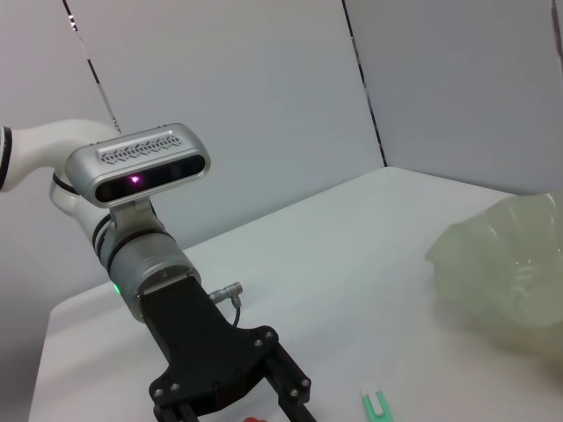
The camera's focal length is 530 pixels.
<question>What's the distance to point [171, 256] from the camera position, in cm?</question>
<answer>Depth: 38.9 centimeters.</answer>
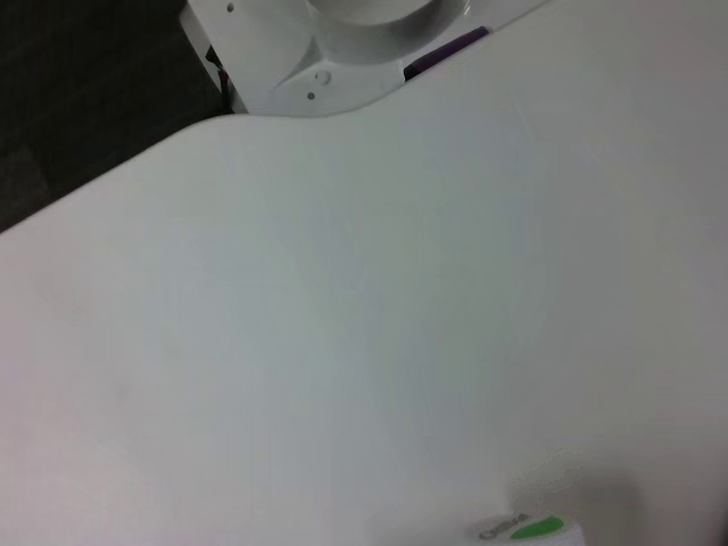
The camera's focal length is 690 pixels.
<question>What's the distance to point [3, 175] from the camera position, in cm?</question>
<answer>Depth: 106.1 centimeters.</answer>
